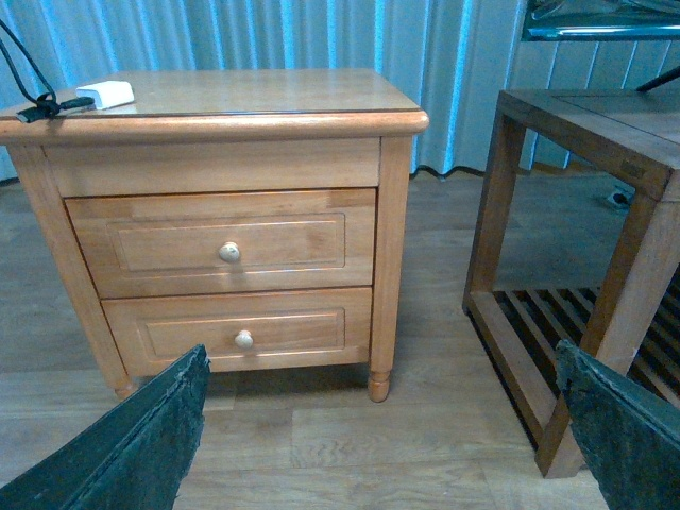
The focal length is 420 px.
How far is pixel (213, 202) from me, looking through this camera? Measure in meters.
roughly 0.504 meters

Is pixel (397, 373) farther from the camera than pixel (455, 38)? True or false?
false

Judge whether pixel (278, 265) lies more than 1 meter away from the camera. True or false?
false

the depth at pixel (493, 357)? Measure in meters.
roughly 0.783 meters

Taking depth into account, what's the distance between pixel (455, 38) and pixel (213, 202)? Measure in meters.
roughly 1.422 meters

